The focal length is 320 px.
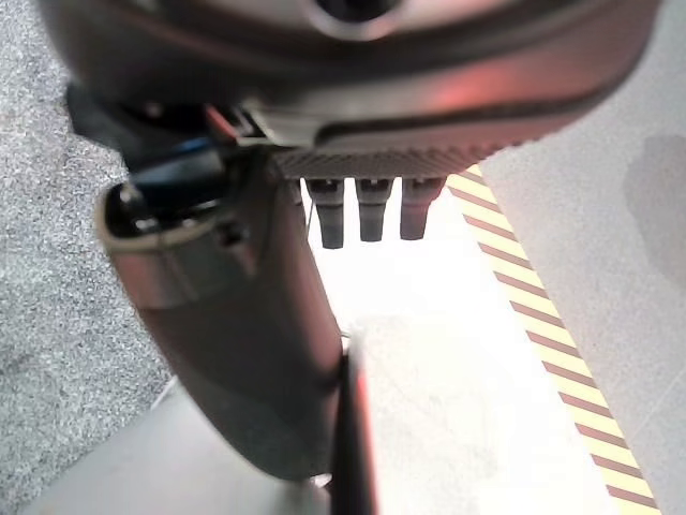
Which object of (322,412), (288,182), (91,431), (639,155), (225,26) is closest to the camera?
(225,26)

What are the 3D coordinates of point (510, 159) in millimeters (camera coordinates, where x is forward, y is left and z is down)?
(597, -319, -202)

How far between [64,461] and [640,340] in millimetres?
973

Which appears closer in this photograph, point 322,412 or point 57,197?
point 322,412

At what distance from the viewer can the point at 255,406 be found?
7.6 cm

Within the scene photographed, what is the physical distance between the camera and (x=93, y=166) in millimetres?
527

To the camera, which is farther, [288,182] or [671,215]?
[671,215]

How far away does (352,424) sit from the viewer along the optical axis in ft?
0.260

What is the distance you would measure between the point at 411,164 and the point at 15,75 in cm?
76.2

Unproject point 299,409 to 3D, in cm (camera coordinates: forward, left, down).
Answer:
(8.1, 1.0, 3.6)

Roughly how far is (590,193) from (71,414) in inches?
37.91

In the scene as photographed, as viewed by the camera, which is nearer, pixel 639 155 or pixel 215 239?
pixel 215 239

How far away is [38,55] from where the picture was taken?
0.526 meters

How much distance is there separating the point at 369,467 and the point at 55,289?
0.620 m

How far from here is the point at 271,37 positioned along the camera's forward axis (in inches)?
1.54

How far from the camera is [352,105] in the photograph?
0.155ft

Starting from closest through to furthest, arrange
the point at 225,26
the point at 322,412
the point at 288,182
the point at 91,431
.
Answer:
the point at 225,26, the point at 288,182, the point at 322,412, the point at 91,431

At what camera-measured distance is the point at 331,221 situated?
0.153 metres

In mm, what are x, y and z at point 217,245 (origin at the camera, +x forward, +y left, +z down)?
(52, 20, -4)

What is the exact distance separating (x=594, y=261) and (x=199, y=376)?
0.728 meters

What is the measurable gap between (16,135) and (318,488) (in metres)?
0.695

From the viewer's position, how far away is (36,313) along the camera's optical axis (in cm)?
49.2

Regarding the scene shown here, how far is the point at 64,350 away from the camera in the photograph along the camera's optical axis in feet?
1.612
